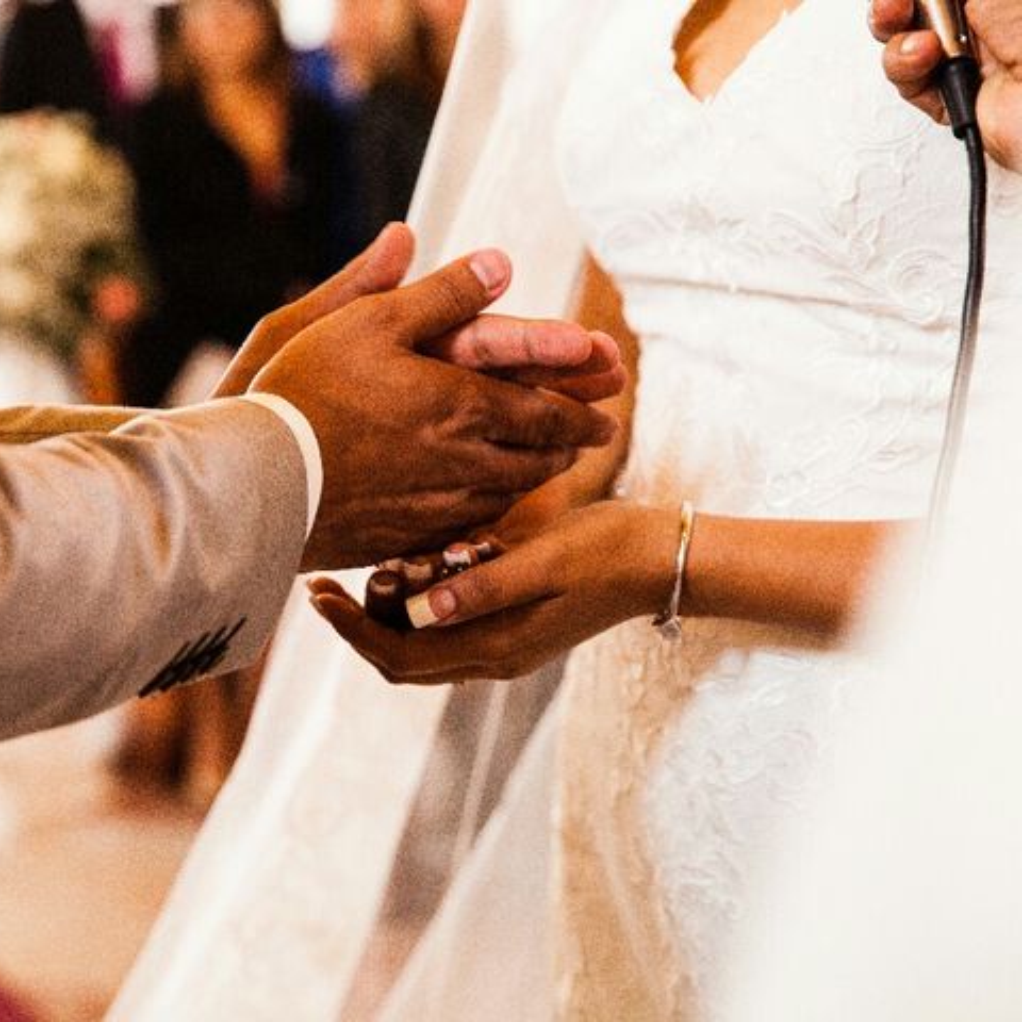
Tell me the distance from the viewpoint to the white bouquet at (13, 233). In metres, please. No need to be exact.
About 3.43 m

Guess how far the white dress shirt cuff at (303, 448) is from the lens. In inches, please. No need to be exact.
About 46 in

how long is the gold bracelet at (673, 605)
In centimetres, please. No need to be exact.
About 7 cm

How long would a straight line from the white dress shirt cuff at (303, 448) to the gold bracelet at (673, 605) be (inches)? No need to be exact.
About 11 in

